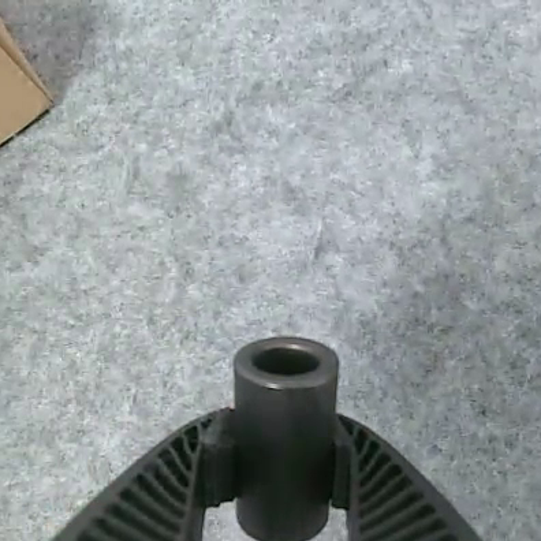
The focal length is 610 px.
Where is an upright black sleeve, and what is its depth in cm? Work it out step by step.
Location: (286, 436)
Edges: (231, 436), (333, 444)
Apparent span = sqrt((333 - 231)**2 + (444 - 436)**2) = 102 px
True span ~ 2.0 cm
Distance from the camera = focal length * true span / apparent span = 610 * 2.0 / 102 = 12.0 cm
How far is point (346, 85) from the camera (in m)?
0.251
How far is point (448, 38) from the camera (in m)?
0.251
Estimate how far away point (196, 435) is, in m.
0.121
